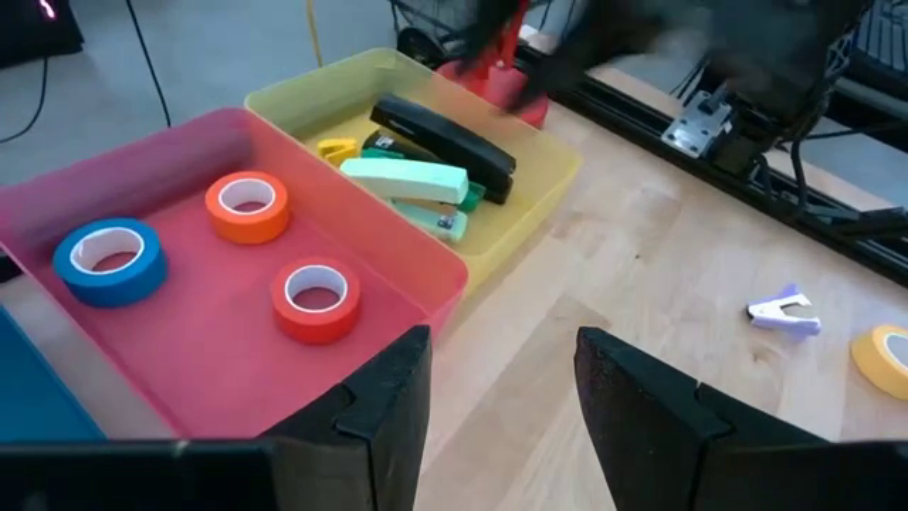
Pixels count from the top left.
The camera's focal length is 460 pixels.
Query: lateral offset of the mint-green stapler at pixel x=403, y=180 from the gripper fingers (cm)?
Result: 5.6 centimeters to the left
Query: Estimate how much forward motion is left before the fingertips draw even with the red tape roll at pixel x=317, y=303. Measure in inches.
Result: 8.5 inches
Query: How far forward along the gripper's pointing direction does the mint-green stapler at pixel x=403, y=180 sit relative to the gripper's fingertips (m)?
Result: 0.284 meters
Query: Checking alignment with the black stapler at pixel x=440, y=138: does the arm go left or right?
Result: left
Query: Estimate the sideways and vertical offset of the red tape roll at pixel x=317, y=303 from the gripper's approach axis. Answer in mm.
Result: 117 millimeters to the left, then 93 millimeters down
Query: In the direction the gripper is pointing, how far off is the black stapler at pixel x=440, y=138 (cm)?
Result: 34.7 centimeters
